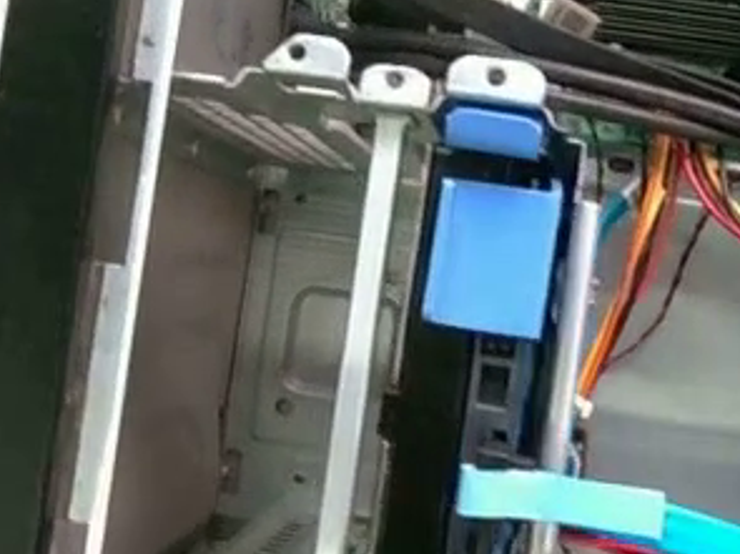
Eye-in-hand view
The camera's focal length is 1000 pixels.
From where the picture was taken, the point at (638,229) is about ten inches away.
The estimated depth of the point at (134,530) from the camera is nine inches.
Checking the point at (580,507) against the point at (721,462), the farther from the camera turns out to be the point at (721,462).
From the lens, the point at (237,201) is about twelve inches away.
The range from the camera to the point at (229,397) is thirteen inches.
